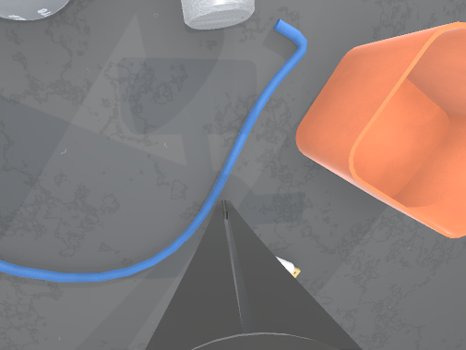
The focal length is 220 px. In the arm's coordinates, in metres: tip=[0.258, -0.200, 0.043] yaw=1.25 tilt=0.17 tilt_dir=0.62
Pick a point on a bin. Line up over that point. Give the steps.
Bin: pixel (421, 127)
Spot straight below the gripper: (222, 201)
Gap right in the image ≈ 0.163 m
Gap up in the image ≈ 0.055 m
Image right, in the arm's axes = (cos(yaw), sin(yaw)) = (cos(1.25), sin(1.25)) = (0.315, 0.949)
Image up, in the arm's axes = (-sin(yaw), cos(yaw)) = (-0.949, 0.315)
Move = gap right · image right + gap up · image up = 0.163 · (0.315, 0.949) + 0.055 · (-0.949, 0.315) = (-0.001, 0.172) m
Target = tip + move = (0.258, -0.200) + (-0.001, 0.172) = (0.257, -0.028) m
Length of the move = √((-0.001)² + 0.172²) = 0.172 m
Lined up already (within 0.02 m)? 0.172 ≥ 0.02, so no
